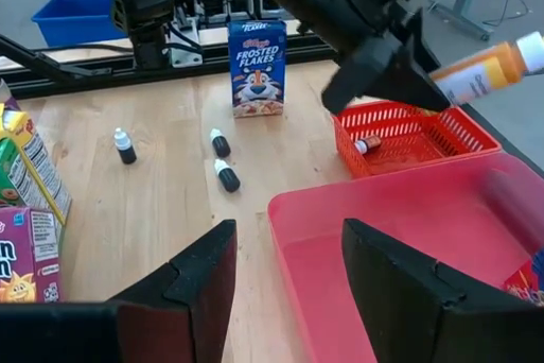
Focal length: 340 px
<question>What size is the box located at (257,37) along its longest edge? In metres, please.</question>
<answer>It's 0.126 metres long.</answer>
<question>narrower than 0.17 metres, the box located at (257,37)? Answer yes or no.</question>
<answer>Yes</answer>
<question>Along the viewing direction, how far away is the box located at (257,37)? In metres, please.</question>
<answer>It's 0.419 metres away.</answer>
